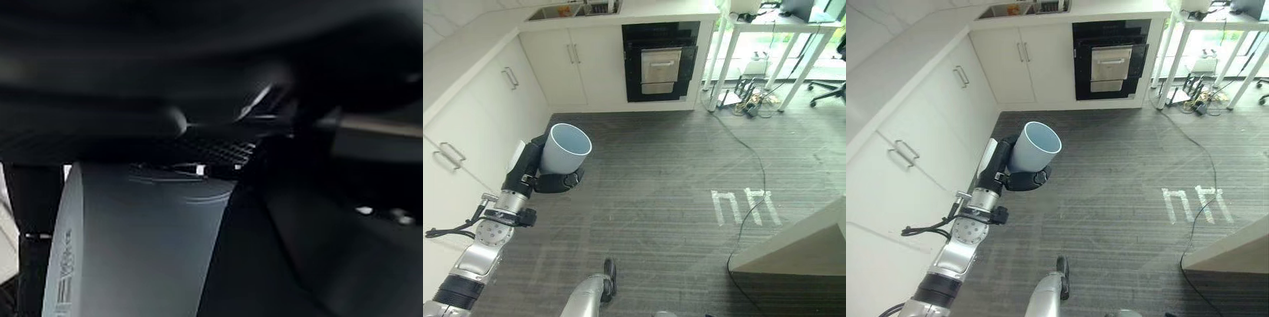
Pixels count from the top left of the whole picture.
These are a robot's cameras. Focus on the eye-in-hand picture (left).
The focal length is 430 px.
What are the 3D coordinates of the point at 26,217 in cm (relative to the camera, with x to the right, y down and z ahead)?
(-5.7, 1.8, 12.7)

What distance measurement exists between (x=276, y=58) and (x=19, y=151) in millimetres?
59

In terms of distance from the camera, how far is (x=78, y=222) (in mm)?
88

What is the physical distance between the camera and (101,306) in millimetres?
80

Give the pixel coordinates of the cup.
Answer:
(114, 307)

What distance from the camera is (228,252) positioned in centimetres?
7.2

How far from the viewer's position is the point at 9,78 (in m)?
0.055

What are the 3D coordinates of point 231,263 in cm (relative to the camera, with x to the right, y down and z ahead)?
(0.3, 1.7, 7.1)

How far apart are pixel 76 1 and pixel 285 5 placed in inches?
0.93

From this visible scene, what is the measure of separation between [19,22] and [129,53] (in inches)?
0.51

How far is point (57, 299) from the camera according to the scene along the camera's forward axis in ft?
0.304

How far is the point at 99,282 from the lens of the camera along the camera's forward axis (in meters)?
0.081

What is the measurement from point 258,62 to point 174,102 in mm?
12

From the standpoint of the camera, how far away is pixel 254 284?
6.7 cm

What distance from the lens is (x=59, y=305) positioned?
9.0 centimetres
